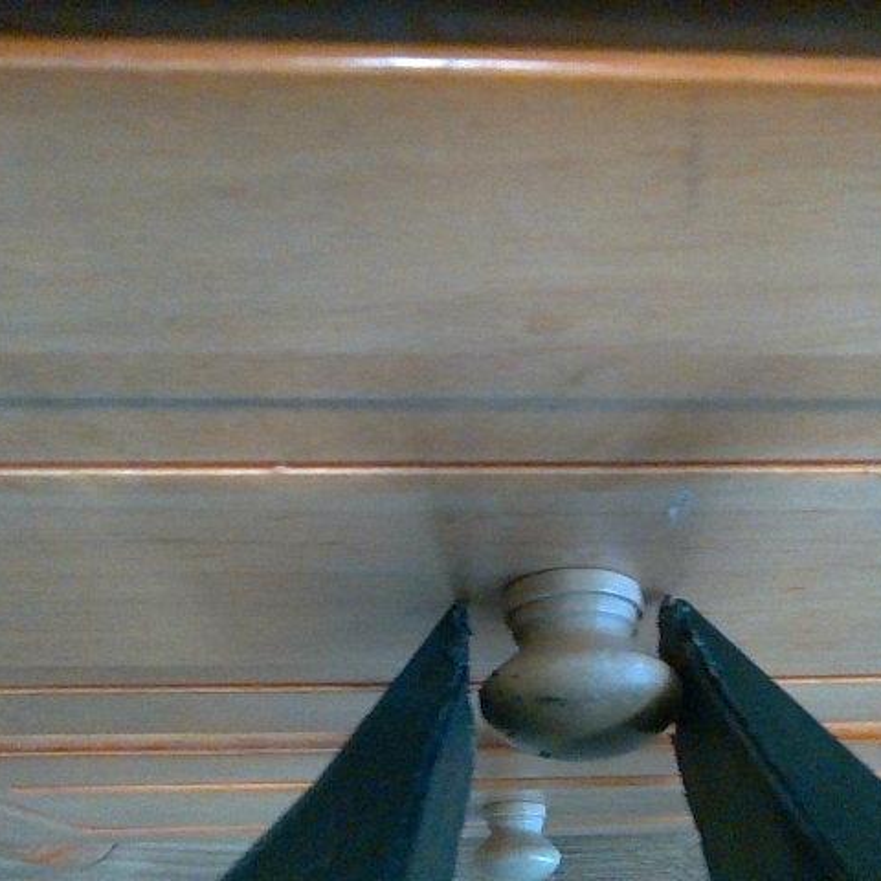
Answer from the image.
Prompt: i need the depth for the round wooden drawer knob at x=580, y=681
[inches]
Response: 3.2 in

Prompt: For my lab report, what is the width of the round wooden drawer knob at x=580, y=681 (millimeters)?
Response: 19 mm

